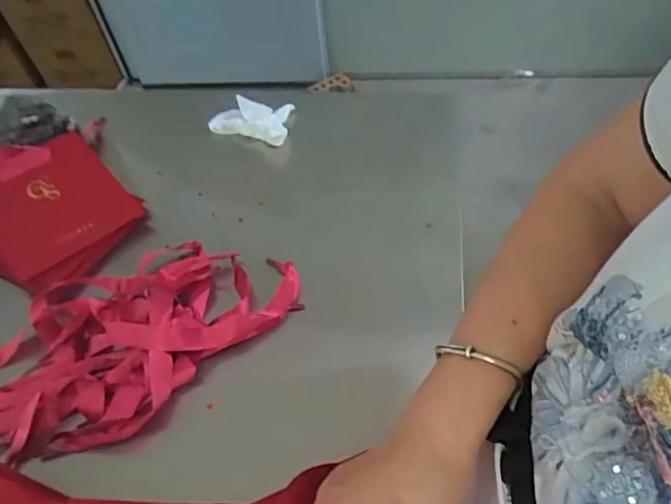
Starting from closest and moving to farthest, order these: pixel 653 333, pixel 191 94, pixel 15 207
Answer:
pixel 653 333 → pixel 15 207 → pixel 191 94

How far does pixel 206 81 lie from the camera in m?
2.28

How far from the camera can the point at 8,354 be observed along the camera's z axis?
499 millimetres

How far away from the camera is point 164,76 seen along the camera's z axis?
87.84 inches

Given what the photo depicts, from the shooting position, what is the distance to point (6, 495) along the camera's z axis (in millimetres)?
341

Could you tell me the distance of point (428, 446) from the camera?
0.949 ft

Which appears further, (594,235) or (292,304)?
(292,304)

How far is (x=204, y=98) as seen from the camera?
2370mm

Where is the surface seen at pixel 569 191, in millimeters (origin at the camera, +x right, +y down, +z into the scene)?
(150, -39, 331)

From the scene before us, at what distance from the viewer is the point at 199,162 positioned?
67.1cm

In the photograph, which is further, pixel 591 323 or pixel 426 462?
pixel 426 462

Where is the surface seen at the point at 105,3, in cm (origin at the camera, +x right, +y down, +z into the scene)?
(-82.1, -88.7, 184.3)

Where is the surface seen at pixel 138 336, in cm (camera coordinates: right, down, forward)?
(-17.0, 7.3, 44.7)

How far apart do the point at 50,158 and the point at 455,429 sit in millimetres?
528

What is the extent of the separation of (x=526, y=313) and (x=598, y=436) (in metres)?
0.09

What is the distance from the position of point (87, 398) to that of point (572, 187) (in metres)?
0.41

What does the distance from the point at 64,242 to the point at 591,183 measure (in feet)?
1.66

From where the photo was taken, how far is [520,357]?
0.32m

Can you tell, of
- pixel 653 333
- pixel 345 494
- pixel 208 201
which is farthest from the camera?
pixel 208 201

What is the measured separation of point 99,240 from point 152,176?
131 millimetres

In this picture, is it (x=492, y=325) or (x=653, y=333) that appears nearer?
(x=653, y=333)

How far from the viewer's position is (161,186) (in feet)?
2.18

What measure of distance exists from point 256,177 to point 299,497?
1.381 ft
